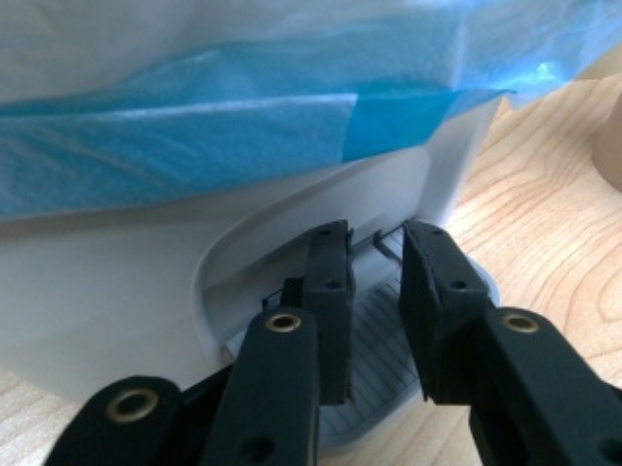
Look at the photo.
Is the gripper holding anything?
The gripper's jaws are apart over a grey ribbed part, and they don't appear to be holding anything.
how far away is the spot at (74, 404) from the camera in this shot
The camera is 12.2 cm from the spot at (74, 404).
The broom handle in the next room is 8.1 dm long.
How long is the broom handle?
The broom handle is 8.1 dm long.
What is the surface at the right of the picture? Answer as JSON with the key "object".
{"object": "wood-grain surface"}
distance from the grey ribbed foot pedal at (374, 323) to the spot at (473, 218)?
Roughly 7.8 cm in a straight line.
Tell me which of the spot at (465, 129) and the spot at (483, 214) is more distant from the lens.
The spot at (483, 214), by depth.
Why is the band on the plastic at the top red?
The band on the plastic is blue, not red.
